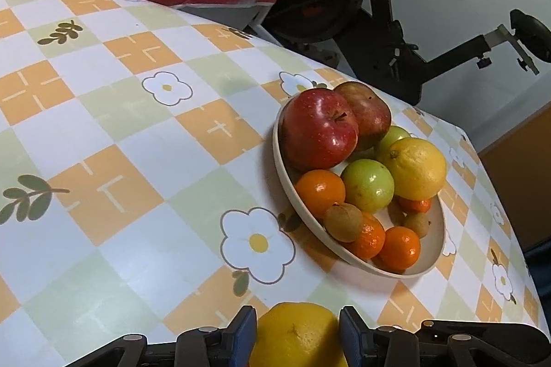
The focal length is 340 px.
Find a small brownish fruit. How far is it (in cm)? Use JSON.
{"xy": [342, 219], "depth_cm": 22.4}
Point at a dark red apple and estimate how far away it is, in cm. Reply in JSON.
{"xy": [319, 125], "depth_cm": 23.9}
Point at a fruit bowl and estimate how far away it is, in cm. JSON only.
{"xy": [431, 243], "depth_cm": 31.5}
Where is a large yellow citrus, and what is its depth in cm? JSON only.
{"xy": [416, 164], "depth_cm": 26.8}
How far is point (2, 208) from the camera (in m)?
0.142
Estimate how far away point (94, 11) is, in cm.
24.2
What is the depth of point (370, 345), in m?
0.108
